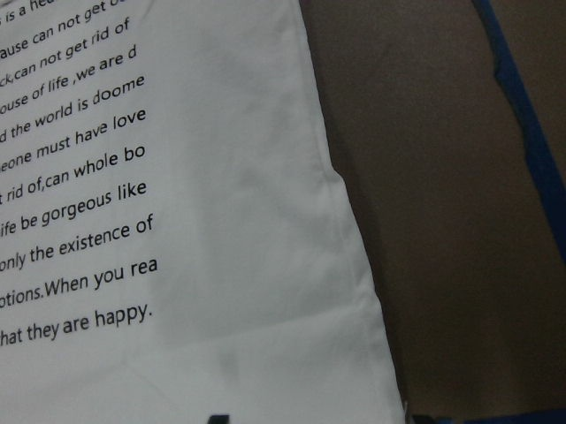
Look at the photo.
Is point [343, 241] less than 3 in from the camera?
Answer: nope
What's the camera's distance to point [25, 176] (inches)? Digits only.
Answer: 10.4
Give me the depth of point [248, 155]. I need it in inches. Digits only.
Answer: 8.3
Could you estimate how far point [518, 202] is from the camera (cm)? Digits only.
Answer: 16.7
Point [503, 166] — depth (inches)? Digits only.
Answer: 6.8
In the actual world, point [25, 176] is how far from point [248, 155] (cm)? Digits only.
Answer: 15.9
